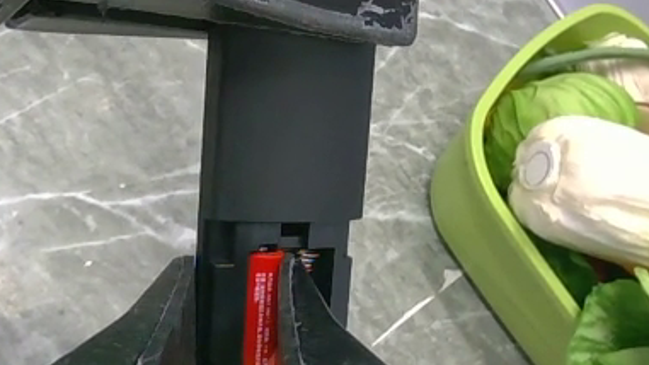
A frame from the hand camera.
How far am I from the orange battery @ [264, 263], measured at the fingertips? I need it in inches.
about 0.5 inches
